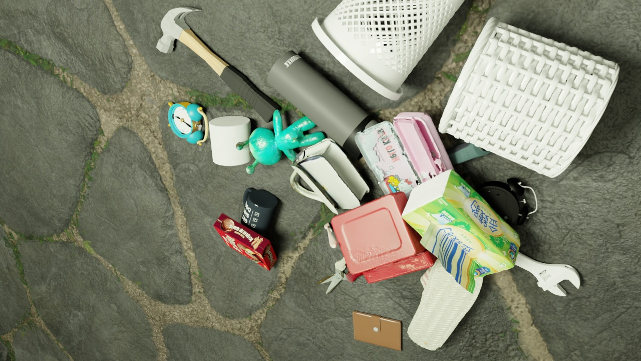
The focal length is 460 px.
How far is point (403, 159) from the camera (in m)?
0.83
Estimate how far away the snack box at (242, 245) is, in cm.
111.2
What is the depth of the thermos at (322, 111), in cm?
91.0
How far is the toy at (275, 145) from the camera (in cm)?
98.8
